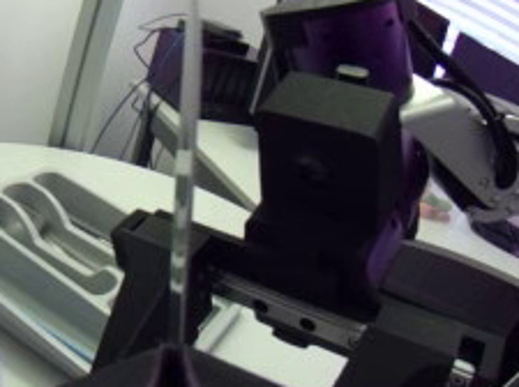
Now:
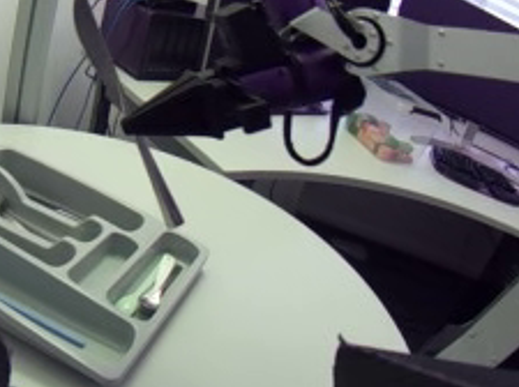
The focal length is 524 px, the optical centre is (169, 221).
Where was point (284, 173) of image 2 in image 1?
hidden
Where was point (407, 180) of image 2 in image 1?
[444, 239]
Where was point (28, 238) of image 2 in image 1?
[69, 263]
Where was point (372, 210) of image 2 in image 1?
[407, 267]
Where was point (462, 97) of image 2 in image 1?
hidden
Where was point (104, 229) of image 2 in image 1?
hidden
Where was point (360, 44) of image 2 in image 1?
moved
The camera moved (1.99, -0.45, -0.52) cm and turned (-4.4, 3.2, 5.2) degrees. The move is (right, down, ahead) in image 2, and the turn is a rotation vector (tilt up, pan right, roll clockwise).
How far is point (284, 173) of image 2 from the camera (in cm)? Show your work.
Same point in image 1: hidden, so can't triangulate
Depth by eye ≈ 111.6 cm
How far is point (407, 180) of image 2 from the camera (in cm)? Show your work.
Same point in image 1: (444, 239)
Lens distortion: too large to triangulate
Depth by eye ≈ 127.2 cm
